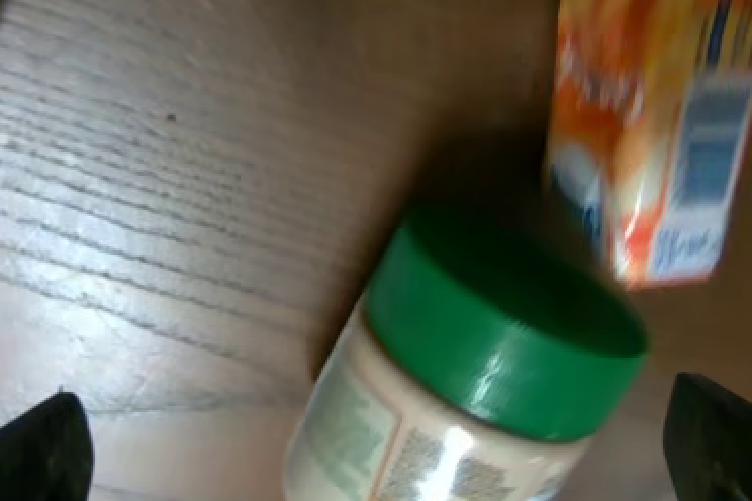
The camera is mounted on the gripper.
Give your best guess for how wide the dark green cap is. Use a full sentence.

A gripper closing on the dark green cap needs an opening of about 6.1 centimetres.

